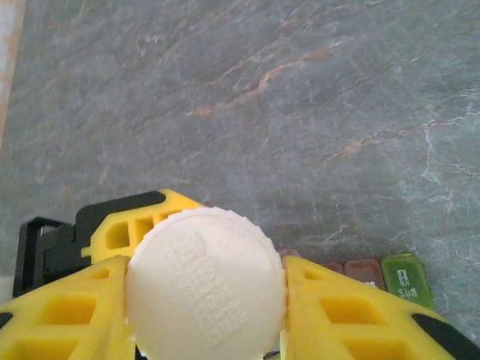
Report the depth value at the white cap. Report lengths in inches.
3.2 inches
